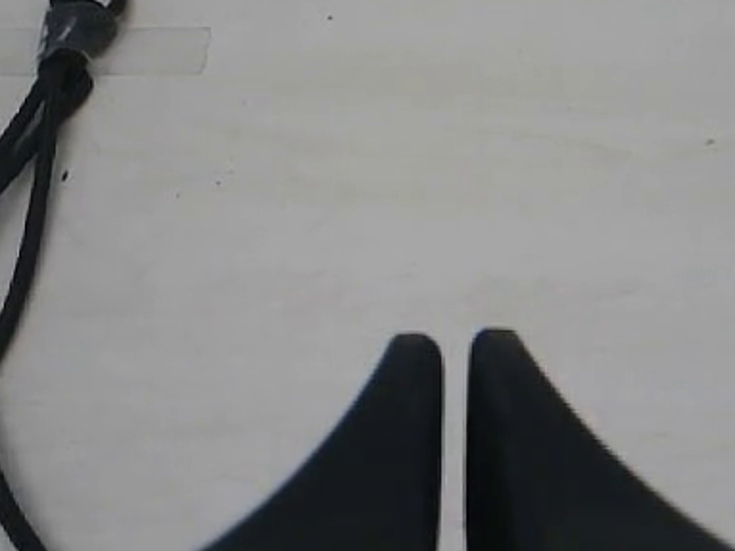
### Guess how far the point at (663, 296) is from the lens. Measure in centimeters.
About 33.6 cm.

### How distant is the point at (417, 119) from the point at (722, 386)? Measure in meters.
About 0.164 m.

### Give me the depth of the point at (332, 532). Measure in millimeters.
About 73 mm.

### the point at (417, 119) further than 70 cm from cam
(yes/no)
No.

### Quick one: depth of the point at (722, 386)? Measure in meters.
About 0.314 m.

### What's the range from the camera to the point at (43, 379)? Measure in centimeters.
About 35.0 cm.

